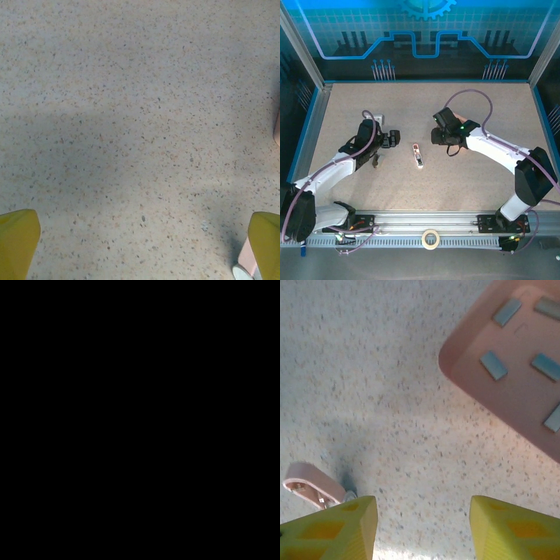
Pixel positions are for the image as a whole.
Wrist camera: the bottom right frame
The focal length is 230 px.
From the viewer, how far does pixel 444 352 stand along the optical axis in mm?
185

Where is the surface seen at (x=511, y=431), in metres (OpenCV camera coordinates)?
(0.081, 0.010, 0.203)

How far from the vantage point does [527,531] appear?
0.069 metres

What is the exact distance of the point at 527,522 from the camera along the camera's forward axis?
6.9 centimetres

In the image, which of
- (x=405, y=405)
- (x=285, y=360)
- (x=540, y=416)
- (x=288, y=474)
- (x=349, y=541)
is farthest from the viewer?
(x=285, y=360)

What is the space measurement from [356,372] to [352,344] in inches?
1.25

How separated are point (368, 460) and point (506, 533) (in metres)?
0.182

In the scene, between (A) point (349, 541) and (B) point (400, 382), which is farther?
(B) point (400, 382)

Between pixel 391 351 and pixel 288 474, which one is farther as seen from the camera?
pixel 391 351

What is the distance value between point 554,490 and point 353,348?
0.235 meters

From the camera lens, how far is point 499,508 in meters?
0.076

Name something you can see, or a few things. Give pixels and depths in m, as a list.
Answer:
- salmon-pink shallow tray (512,405): 0.204 m

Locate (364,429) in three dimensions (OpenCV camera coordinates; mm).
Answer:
(-56, 10, 231)

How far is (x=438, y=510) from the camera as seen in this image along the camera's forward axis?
20.8cm

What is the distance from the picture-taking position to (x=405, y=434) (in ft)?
0.728

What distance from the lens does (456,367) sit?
216 millimetres

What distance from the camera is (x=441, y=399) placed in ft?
0.716

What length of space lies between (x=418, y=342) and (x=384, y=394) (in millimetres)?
62
